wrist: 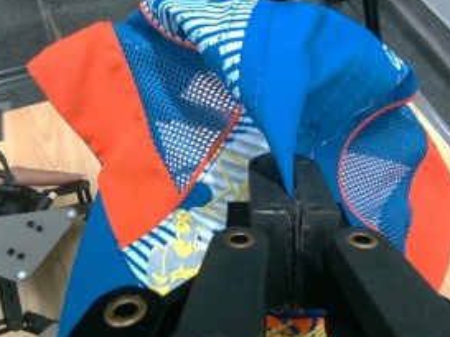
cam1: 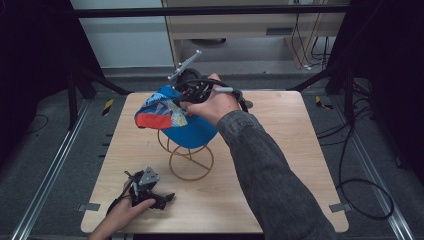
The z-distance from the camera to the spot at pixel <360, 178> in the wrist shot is 13.6 centimeters.
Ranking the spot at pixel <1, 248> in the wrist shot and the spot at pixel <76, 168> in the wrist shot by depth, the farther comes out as the spot at pixel <76, 168> in the wrist shot.
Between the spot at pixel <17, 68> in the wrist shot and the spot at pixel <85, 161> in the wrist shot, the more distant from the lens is the spot at pixel <17, 68> in the wrist shot.
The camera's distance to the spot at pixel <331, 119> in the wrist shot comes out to 13.2 centimeters.
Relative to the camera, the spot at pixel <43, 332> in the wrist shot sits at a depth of 31.9 centimeters.
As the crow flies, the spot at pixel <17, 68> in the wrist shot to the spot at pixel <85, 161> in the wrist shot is 103.7 centimeters.
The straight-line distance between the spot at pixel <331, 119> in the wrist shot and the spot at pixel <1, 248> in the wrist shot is 23.5 centimeters.
